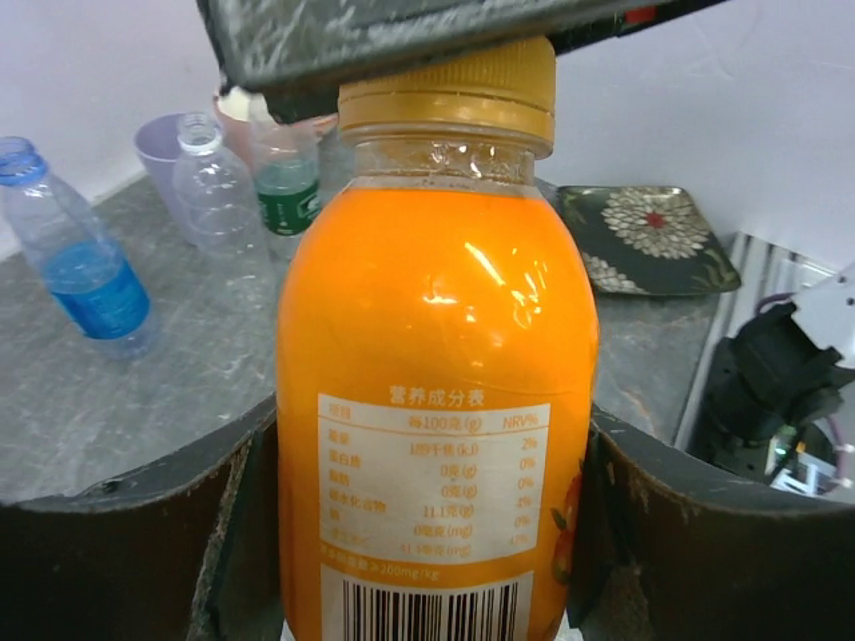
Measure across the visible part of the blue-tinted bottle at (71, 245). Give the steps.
True size ≈ 5.9 cm
Edge pixels: (37, 271), (101, 223)
Apparent size = √((101 - 37)² + (271 - 223)²) = 80 px
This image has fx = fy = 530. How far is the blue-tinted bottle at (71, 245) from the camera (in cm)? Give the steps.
Depth = focal length · true size / apparent size = 530 · 5.9 / 80 = 39.1 cm
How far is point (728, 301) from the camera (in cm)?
62.8
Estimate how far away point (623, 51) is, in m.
0.629
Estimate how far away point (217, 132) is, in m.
0.419
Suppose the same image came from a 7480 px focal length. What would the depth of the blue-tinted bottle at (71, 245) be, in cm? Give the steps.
Depth = focal length · true size / apparent size = 7480 · 5.9 / 80 = 551.6 cm
